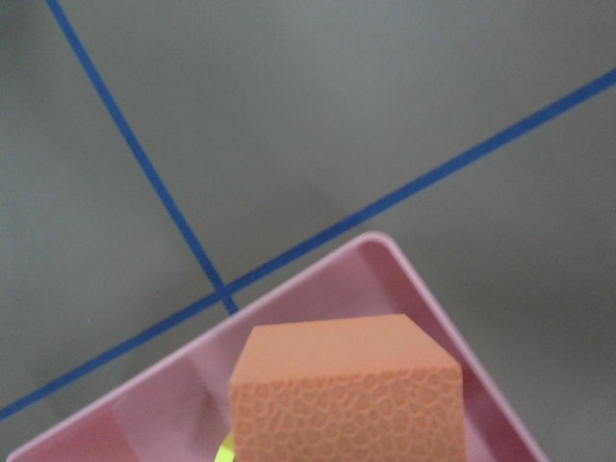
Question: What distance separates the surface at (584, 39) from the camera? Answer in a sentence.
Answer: The surface at (584, 39) is at a depth of 0.280 m.

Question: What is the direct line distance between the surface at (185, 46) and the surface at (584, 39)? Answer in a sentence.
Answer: The surface at (185, 46) and the surface at (584, 39) are 0.269 m apart.

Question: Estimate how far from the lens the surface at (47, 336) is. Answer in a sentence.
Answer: In this image, the depth of the surface at (47, 336) is roughly 0.366 m.

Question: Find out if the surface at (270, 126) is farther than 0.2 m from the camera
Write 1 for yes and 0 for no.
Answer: 1

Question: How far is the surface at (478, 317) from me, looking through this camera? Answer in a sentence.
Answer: From where the picture was taken, the surface at (478, 317) is about 0.306 m away.

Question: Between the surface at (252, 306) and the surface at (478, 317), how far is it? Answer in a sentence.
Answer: The surface at (252, 306) lies at a distance from the surface at (478, 317) of about 0.161 m.

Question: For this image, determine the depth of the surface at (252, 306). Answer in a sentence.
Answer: Seen from the camera, the surface at (252, 306) lies at a depth of 0.331 m.

